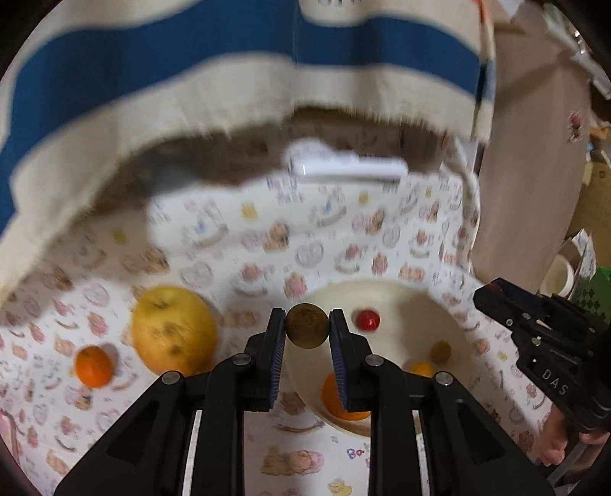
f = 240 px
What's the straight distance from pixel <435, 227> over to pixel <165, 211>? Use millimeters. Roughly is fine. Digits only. 382
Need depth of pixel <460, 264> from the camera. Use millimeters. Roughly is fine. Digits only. 392
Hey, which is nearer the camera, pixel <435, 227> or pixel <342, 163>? pixel <342, 163>
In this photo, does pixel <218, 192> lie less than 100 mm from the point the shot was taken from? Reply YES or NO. NO
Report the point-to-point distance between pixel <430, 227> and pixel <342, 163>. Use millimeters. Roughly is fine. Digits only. 209
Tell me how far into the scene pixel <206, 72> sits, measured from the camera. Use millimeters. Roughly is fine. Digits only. 103
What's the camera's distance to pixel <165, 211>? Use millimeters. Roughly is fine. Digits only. 184
